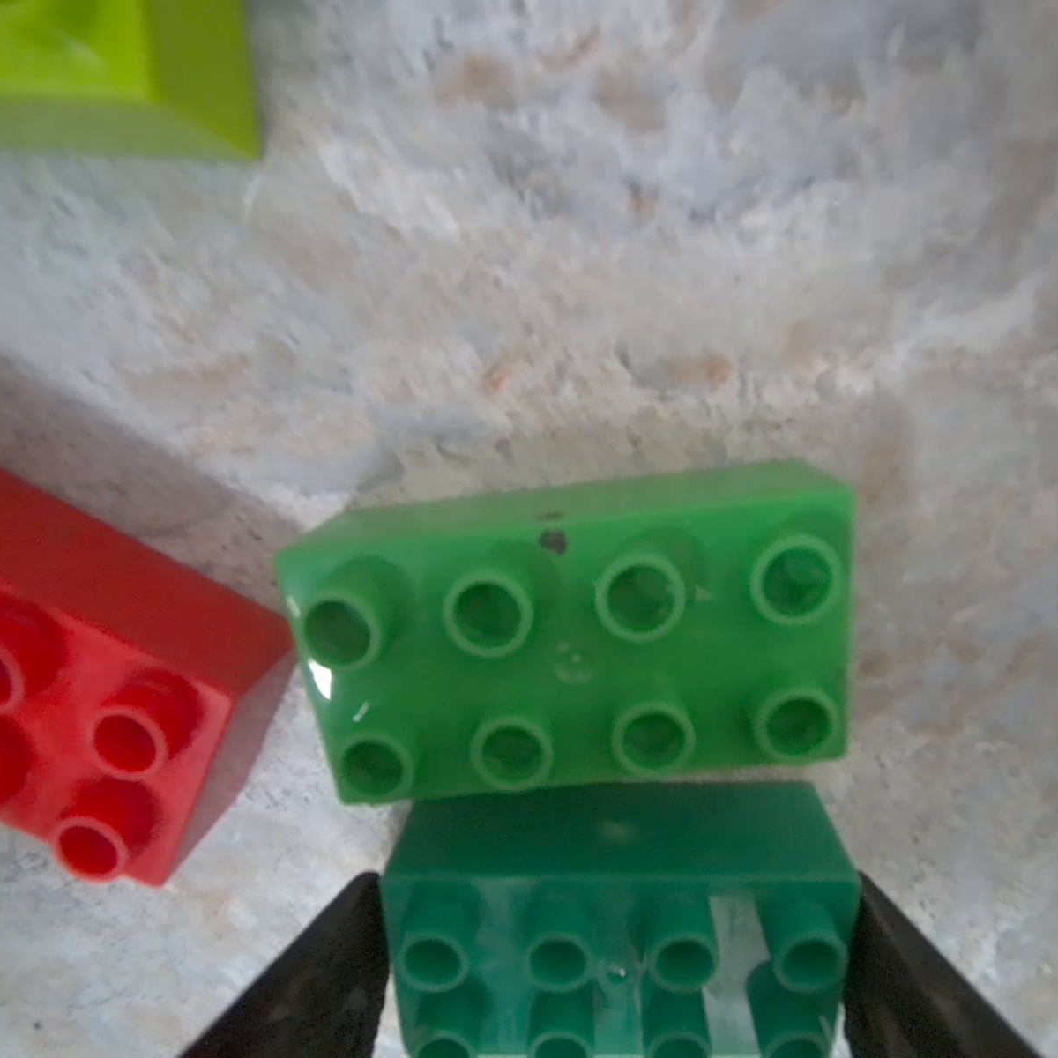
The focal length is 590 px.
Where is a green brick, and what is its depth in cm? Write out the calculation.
Pixel: (605, 629)
Edge pixels: (302, 660), (849, 607)
Span in pixels = √((849 - 302)² + (660 - 607)²) = 550 px
Actual span ≈ 6.1 cm
Depth = focal length · actual span / span in pixels = 590 · 6.1 / 550 = 6.5 cm
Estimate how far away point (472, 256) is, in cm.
8.0
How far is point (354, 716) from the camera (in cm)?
7.0
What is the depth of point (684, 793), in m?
0.089
